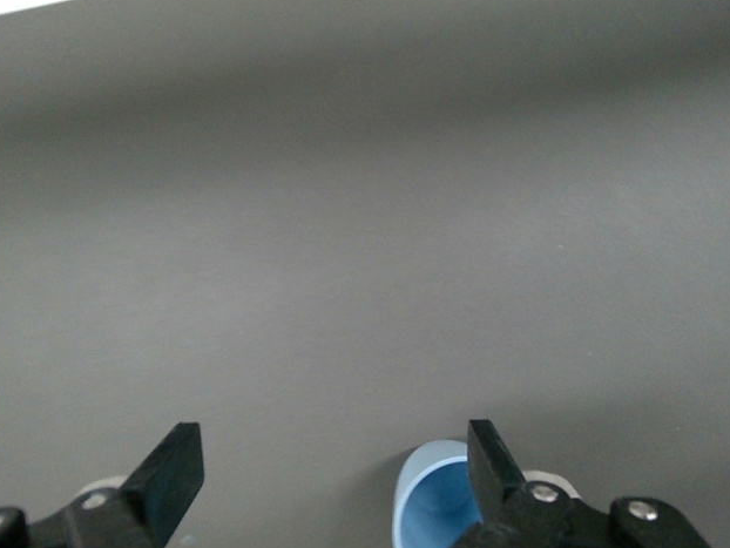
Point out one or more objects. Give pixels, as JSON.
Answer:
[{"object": "cup", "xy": [436, 509]}]

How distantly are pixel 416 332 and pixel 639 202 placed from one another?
8.48 inches

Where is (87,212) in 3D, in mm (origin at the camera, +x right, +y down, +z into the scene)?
(-235, -52, 383)

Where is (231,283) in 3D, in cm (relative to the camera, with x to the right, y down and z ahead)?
(-10.9, 0.8, 37.1)

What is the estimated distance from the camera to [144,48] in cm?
40.8

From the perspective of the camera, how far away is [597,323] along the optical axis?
360 millimetres

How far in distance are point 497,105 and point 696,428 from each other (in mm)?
304

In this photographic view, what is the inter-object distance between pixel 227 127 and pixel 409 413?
28.4cm

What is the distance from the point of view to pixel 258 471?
348mm

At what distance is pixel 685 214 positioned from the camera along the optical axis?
373 mm

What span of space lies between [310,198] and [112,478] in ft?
0.88

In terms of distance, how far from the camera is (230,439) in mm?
352

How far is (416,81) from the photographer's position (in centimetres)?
39.7

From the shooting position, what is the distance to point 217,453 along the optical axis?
0.35 m

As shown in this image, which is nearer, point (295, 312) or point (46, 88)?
point (295, 312)

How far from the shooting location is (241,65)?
1.323 ft

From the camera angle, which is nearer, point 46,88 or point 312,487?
point 312,487
